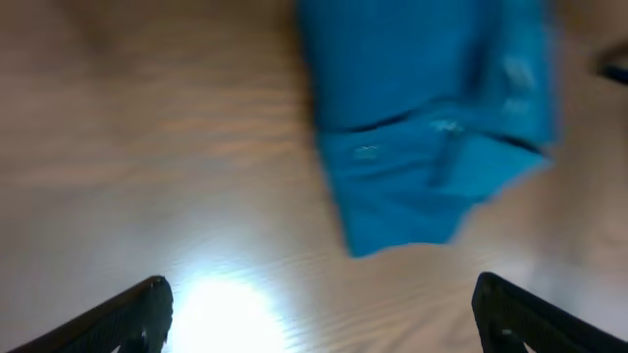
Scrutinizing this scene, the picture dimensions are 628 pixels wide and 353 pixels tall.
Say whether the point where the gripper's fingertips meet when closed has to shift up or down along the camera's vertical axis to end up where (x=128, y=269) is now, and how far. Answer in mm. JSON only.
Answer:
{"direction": "down", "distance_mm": 26}

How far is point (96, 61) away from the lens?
185 mm

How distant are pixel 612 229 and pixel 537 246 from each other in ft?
0.614

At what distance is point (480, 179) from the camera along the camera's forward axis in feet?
0.916

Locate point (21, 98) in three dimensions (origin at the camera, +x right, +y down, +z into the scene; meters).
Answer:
(-0.162, -0.043, 0.173)

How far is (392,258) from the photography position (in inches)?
11.74

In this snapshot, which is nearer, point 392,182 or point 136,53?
point 136,53

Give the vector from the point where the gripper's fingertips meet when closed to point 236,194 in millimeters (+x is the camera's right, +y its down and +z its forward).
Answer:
(-56, -21, 134)

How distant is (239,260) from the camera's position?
23.6 cm

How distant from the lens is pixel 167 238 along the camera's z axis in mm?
212

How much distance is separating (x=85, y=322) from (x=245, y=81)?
0.609 feet

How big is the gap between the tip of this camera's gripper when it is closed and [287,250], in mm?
159

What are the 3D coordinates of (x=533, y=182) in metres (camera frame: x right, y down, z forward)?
(0.260, 0.007, 0.379)

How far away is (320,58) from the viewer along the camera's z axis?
0.737 ft

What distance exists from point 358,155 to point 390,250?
102 millimetres

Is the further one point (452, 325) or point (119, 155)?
point (452, 325)

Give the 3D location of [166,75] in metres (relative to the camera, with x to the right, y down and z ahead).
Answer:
(-0.096, -0.064, 0.202)

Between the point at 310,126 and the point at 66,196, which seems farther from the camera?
the point at 310,126

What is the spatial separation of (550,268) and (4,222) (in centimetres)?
54.9

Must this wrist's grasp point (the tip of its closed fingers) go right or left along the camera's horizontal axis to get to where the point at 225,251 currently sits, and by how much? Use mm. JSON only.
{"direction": "left", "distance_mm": 65}

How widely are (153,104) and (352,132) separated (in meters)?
0.137

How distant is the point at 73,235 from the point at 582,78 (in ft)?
1.809

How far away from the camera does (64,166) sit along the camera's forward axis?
184 millimetres

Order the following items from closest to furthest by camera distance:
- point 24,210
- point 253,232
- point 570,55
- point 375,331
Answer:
point 24,210 < point 253,232 < point 375,331 < point 570,55

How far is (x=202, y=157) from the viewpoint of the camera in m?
0.217

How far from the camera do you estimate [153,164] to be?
0.204 m

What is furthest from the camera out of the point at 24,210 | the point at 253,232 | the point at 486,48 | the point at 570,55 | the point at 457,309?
the point at 570,55
